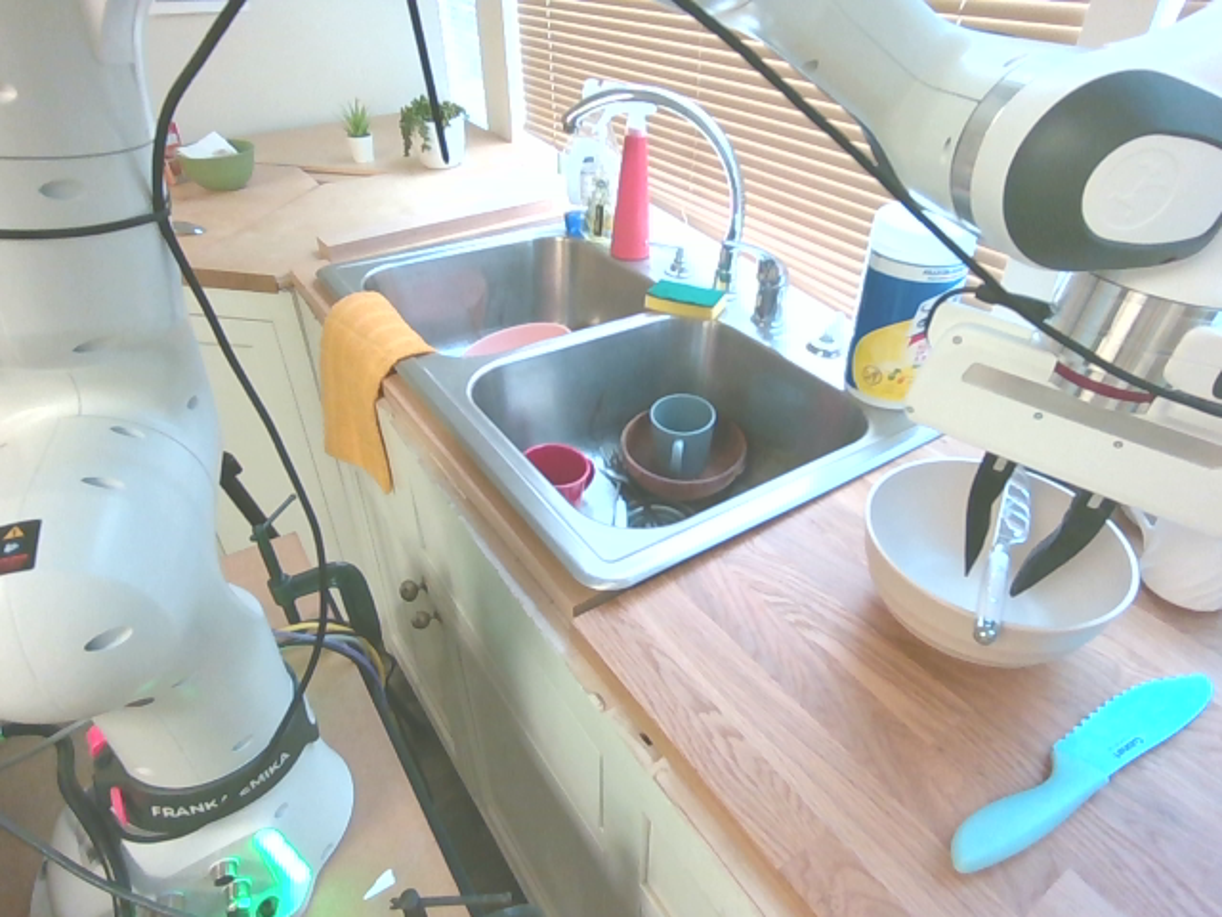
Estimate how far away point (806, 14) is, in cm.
37.1
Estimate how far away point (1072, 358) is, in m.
0.408
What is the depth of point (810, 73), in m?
0.399
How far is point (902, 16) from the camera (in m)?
0.385
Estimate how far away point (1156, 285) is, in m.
0.370
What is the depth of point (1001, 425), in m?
0.461
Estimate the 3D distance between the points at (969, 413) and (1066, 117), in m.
0.198
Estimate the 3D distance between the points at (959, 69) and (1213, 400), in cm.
21.3
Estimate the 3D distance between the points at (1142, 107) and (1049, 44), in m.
0.075
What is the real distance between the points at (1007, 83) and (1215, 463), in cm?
23.7
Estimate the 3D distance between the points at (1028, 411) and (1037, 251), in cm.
13.7
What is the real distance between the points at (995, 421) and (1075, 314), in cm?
8.1
